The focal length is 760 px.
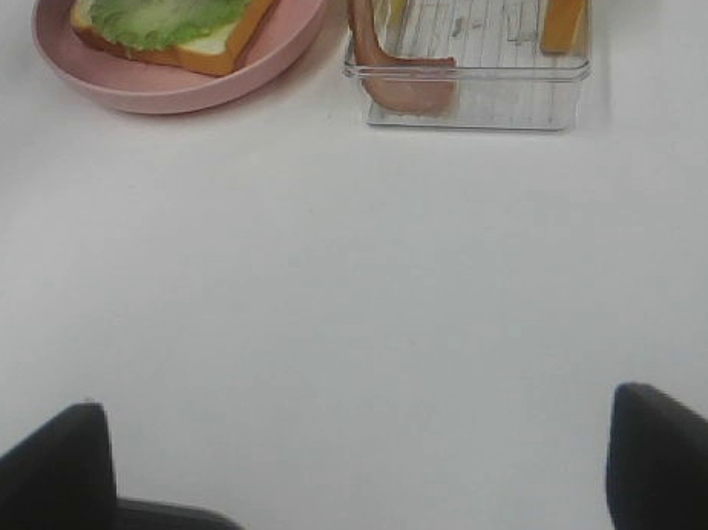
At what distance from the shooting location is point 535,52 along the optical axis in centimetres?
47.6

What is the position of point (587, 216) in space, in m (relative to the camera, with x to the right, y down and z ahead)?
(0.122, -0.025, 0.402)

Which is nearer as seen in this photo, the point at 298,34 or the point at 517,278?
the point at 517,278

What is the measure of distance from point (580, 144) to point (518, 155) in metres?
0.034

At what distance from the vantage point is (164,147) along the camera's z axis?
18.51 inches

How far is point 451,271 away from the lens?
393mm

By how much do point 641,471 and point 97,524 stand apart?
3.07 inches

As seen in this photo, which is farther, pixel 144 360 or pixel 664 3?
pixel 664 3

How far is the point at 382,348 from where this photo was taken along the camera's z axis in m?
0.373

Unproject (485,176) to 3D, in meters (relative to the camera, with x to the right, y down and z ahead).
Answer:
(0.073, -0.049, 0.426)

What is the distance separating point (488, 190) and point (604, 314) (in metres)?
0.095

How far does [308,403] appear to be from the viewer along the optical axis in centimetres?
36.2

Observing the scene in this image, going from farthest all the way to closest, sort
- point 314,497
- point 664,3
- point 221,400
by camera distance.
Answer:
point 664,3, point 221,400, point 314,497

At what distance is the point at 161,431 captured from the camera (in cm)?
36.3

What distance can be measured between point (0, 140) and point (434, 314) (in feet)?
1.009

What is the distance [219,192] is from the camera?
44.4cm

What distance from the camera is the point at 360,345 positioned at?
37.6 centimetres

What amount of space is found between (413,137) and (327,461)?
7.86 inches

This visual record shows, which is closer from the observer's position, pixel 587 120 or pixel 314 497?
pixel 314 497

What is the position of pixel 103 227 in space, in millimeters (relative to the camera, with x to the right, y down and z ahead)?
(-144, -22, 440)

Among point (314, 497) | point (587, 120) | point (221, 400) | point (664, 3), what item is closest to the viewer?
point (314, 497)

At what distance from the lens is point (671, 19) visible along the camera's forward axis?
1.565 feet

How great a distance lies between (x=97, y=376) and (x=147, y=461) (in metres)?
0.056
